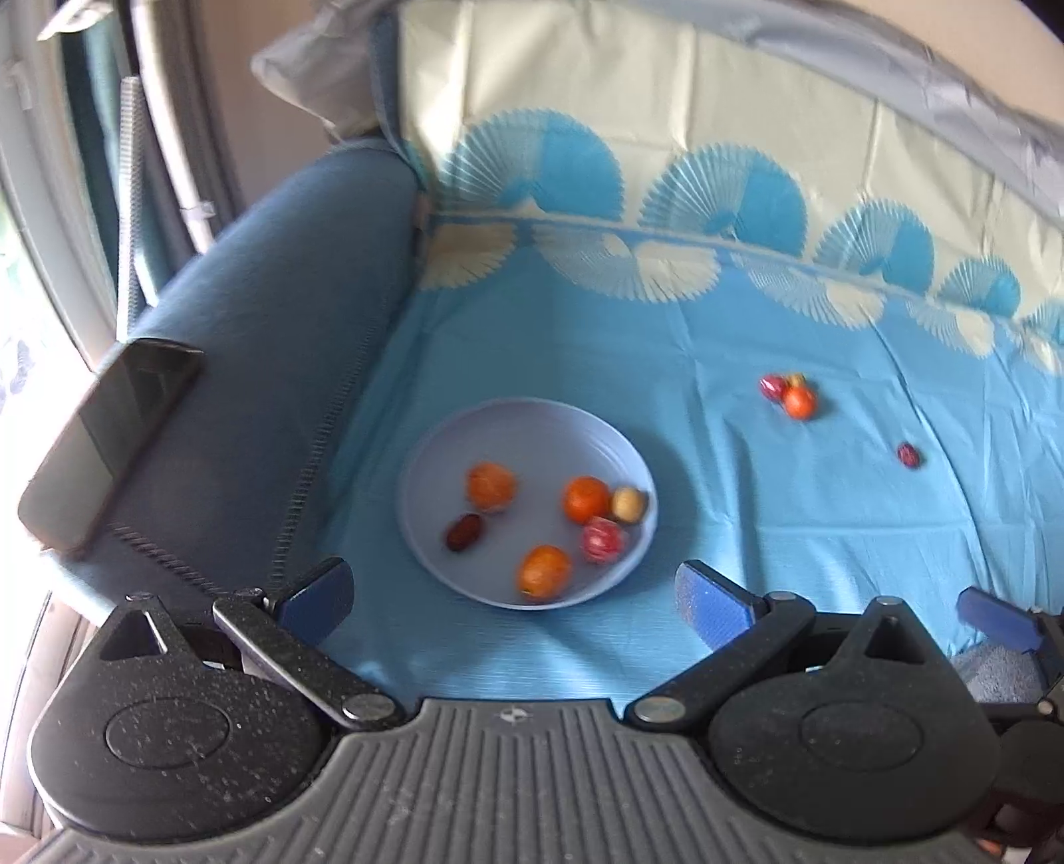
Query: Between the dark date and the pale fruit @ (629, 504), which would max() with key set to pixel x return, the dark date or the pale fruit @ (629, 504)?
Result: the pale fruit
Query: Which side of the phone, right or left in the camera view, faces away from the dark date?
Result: left
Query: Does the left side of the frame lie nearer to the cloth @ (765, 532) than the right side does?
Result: no
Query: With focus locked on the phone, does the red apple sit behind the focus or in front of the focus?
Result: behind the focus
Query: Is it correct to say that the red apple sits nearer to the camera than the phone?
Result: no
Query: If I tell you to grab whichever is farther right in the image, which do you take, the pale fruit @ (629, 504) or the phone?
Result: the pale fruit
